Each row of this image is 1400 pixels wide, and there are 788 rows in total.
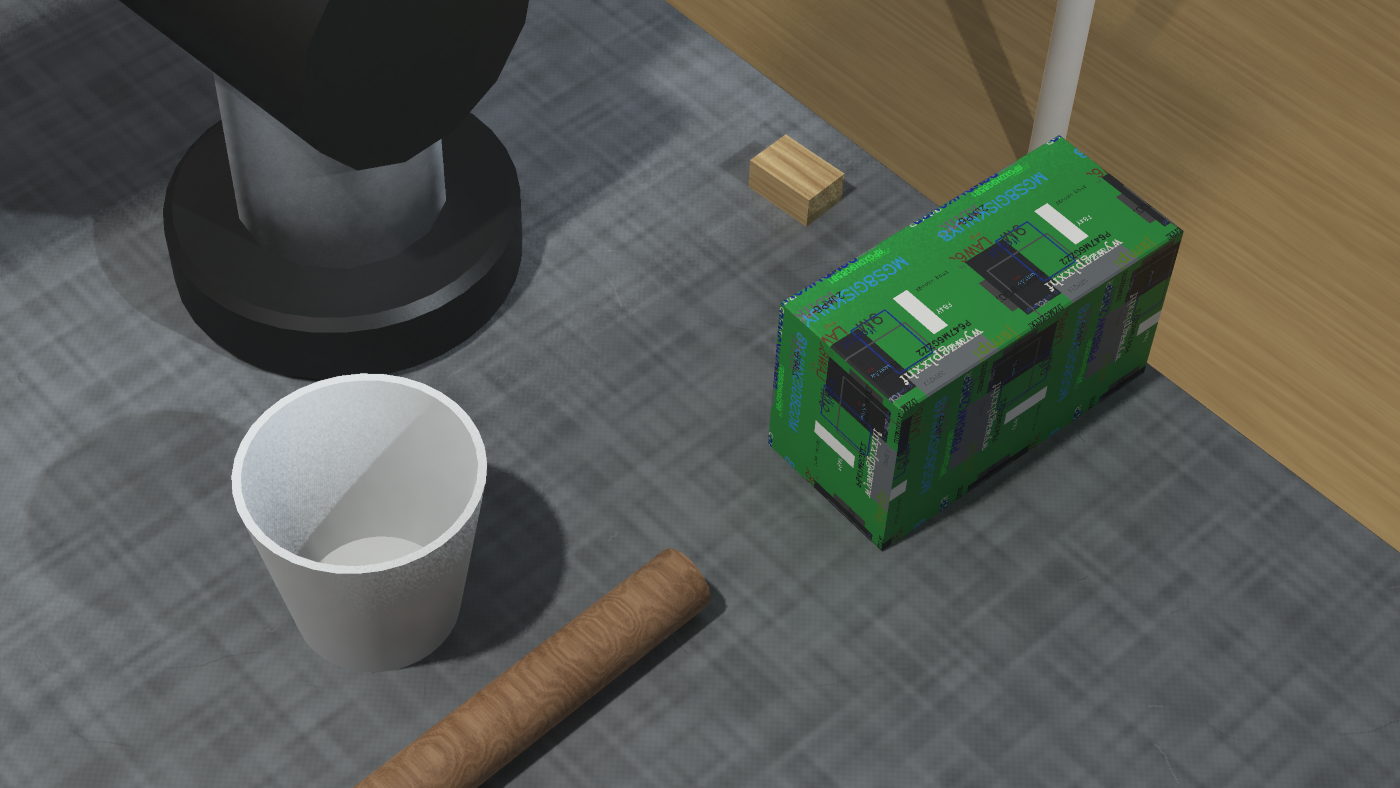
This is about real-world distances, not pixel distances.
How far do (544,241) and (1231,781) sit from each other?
346mm

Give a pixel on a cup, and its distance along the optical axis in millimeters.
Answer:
(361, 507), 803 millimeters

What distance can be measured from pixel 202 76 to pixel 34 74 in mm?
72

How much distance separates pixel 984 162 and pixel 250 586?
1.192 metres

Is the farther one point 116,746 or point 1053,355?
point 1053,355

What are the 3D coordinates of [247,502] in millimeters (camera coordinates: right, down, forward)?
(-149, 36, 739)

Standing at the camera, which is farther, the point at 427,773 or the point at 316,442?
the point at 316,442

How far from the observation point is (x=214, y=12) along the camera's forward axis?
29.66 inches

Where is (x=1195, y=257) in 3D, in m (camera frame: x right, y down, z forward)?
(0.403, -0.111, 1.832)

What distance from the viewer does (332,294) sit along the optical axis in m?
0.847

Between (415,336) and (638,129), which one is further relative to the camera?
(638,129)

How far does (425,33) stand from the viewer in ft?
2.522

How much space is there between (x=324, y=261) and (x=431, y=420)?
0.114m

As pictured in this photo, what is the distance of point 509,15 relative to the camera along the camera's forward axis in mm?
799

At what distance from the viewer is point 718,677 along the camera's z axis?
0.785 metres

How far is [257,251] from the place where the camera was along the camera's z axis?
0.860 m

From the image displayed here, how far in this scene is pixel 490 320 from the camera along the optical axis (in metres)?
0.888

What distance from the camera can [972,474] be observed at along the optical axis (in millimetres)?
831

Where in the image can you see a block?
(796,180)
